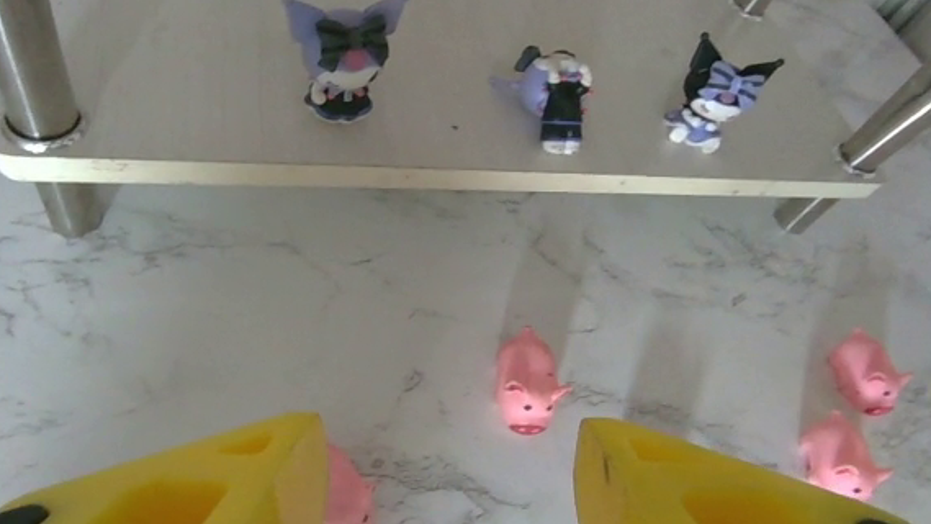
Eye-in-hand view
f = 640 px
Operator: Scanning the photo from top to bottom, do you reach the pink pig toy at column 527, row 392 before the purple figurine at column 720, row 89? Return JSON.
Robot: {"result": "no"}
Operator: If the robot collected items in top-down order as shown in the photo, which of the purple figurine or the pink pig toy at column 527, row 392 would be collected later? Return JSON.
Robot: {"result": "the pink pig toy"}
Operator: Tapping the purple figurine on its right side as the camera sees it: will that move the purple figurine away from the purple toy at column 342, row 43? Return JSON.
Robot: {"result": "no"}
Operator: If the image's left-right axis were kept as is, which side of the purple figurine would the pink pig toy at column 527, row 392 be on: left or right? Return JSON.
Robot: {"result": "left"}
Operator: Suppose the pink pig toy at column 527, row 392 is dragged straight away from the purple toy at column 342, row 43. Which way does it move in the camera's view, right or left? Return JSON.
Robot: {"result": "right"}
